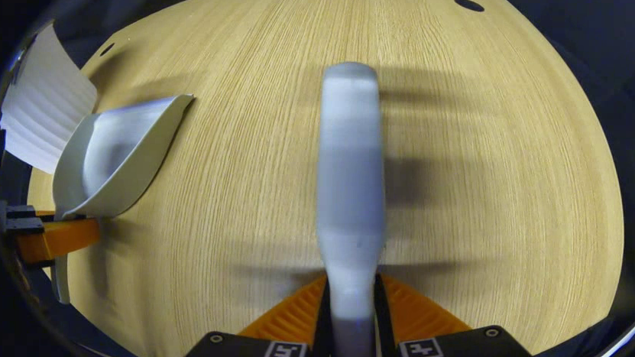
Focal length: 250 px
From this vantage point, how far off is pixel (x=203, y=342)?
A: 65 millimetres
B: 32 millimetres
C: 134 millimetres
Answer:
A
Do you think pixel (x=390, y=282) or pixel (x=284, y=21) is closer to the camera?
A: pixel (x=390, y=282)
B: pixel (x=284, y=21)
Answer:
A
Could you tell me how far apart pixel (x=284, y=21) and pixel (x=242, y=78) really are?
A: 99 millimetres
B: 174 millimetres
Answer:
A
